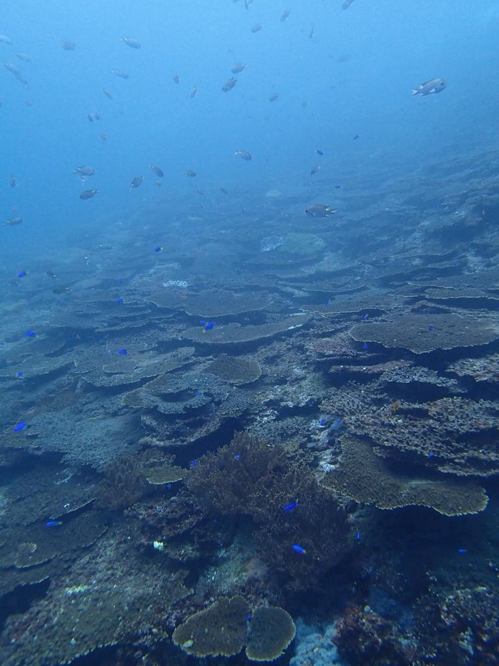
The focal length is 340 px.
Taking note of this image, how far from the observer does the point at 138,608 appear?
13.4 ft

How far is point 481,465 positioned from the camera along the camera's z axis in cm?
395

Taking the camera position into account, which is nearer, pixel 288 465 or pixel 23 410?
pixel 288 465

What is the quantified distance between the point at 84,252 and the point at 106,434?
23.9m

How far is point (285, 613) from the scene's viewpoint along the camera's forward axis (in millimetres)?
3689

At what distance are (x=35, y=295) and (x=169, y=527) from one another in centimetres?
1846

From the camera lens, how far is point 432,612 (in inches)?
127

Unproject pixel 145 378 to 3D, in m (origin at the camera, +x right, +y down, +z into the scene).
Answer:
(-2.61, 1.15, 8.49)

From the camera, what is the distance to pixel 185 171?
16.2 meters

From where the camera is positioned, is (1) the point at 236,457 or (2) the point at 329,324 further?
(2) the point at 329,324

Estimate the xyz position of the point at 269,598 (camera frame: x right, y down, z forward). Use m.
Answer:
(0.24, 3.07, 3.93)

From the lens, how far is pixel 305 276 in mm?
14750

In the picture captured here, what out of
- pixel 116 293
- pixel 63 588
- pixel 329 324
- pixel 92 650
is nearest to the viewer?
pixel 92 650

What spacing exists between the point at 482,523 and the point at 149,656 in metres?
3.92

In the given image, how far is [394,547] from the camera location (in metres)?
3.81

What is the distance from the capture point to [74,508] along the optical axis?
5617 millimetres

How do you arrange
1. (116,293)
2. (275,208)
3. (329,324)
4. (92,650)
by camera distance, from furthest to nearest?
(275,208) > (116,293) > (329,324) > (92,650)

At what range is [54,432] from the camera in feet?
24.0

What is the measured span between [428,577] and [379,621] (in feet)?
2.15

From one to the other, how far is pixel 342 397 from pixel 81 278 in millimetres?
18581

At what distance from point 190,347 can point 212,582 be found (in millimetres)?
6084

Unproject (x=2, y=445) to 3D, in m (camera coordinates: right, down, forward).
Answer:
(-5.21, 2.37, 7.17)

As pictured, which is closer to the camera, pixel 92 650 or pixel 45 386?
pixel 92 650
